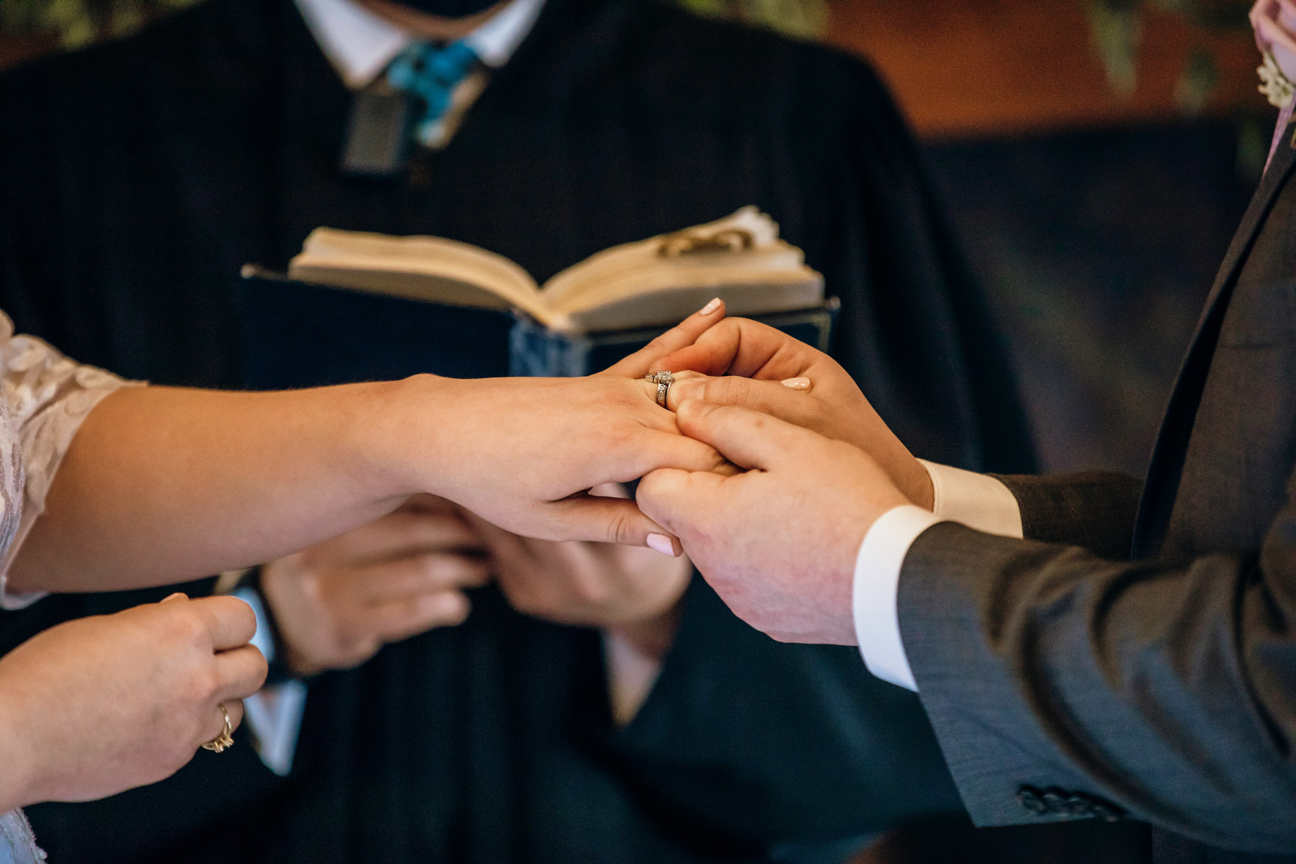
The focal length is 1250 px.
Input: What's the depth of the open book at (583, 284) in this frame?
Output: 22.7 inches
